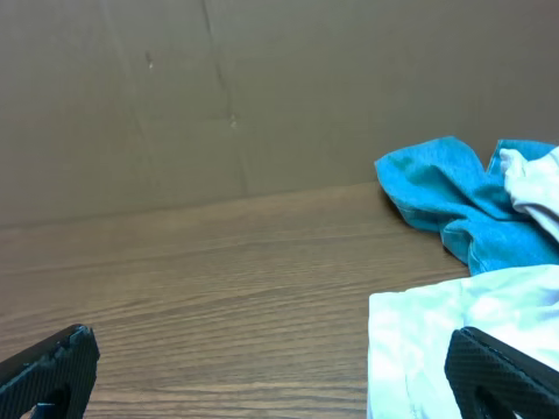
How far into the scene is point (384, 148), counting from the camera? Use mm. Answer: Around 600 millimetres.
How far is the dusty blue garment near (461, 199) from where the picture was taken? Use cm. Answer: 43.3 centimetres, roughly.
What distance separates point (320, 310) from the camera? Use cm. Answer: That's 37.0 centimetres.
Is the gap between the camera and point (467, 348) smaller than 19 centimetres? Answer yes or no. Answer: yes
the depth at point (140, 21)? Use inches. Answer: I'd say 20.8 inches.
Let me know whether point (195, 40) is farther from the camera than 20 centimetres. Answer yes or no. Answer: yes
